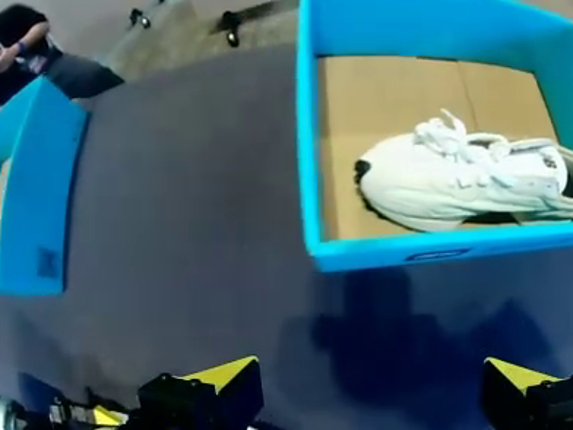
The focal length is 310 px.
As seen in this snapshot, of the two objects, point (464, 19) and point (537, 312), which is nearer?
point (537, 312)

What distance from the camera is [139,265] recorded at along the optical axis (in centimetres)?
36.6

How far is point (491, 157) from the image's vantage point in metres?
0.238

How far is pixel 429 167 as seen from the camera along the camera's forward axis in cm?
25.9

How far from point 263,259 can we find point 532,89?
1.541ft

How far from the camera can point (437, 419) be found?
26.1 centimetres

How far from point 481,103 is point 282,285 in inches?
14.05

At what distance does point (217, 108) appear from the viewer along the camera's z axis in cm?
40.4

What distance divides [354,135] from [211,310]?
0.863ft

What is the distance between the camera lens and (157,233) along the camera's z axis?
14.62 inches

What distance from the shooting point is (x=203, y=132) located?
39.7 centimetres

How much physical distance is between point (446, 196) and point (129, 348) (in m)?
0.414

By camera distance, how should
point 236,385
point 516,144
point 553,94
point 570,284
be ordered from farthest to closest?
point 553,94, point 570,284, point 516,144, point 236,385

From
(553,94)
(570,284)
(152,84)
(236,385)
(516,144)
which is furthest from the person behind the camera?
(152,84)

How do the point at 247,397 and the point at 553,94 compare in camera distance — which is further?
the point at 553,94

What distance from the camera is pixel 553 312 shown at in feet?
0.862

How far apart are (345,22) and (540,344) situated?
0.477 metres

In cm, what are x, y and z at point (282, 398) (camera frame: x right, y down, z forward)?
(-1.5, 19.9, 29.8)

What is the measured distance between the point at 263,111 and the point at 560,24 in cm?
43.0

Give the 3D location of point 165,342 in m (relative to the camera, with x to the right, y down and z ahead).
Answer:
(-0.157, 0.146, 0.336)

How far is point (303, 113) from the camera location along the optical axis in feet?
0.723

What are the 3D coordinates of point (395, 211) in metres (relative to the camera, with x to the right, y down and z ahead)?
(0.104, -0.004, 0.285)
